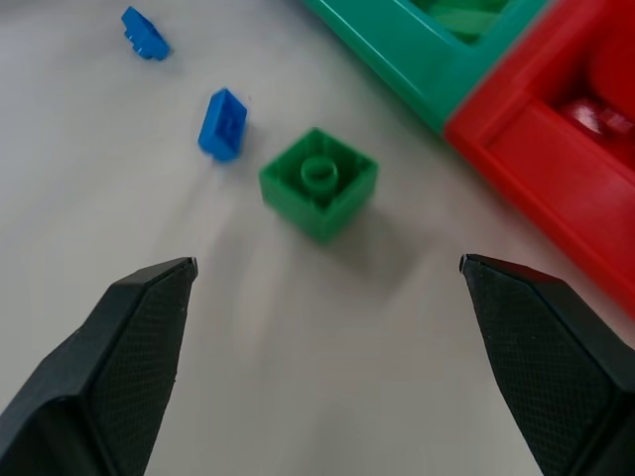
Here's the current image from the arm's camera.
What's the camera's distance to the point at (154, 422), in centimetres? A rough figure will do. about 7 centimetres
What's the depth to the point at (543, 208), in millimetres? about 135 millimetres
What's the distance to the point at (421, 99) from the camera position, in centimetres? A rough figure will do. about 16 centimetres
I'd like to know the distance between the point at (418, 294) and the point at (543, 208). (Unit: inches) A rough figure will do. about 2 inches
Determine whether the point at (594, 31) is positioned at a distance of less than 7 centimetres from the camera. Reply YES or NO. NO
